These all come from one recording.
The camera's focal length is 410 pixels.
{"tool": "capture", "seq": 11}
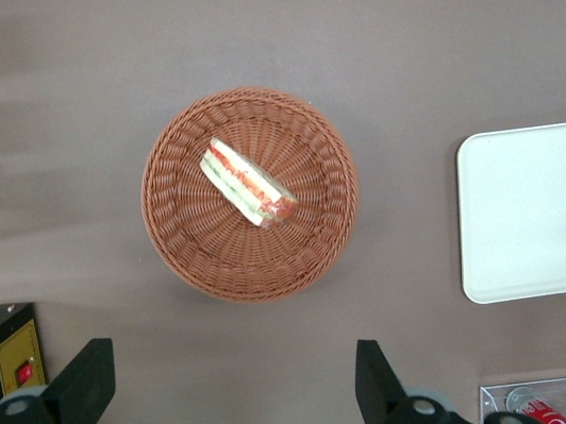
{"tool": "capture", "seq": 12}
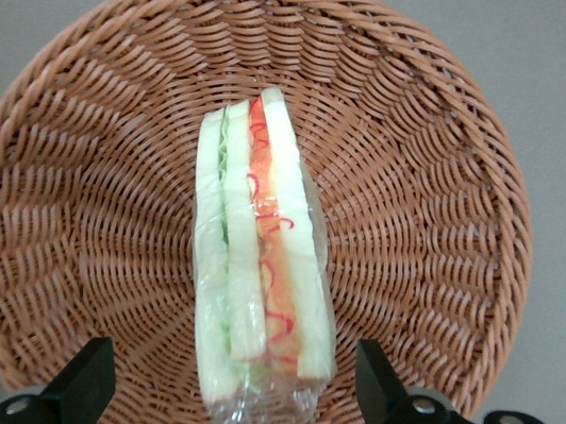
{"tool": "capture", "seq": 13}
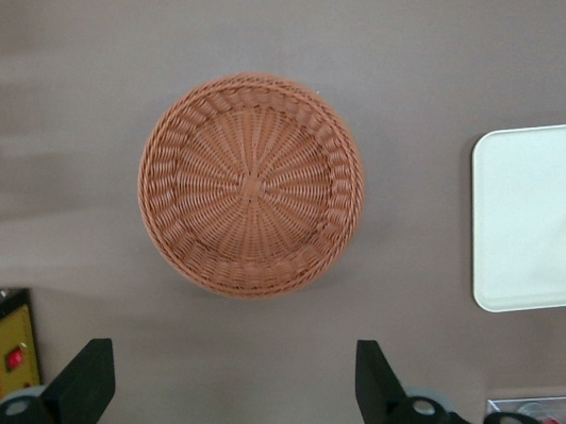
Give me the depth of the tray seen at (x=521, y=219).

About 606mm from the camera.

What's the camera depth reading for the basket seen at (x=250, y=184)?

Roughly 576mm from the viewpoint.

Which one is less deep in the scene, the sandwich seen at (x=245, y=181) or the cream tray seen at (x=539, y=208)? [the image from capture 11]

The sandwich, I think.

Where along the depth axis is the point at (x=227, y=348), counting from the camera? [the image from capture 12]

Approximately 142mm.

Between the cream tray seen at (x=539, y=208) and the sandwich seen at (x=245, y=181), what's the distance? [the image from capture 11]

Estimated: 465mm.

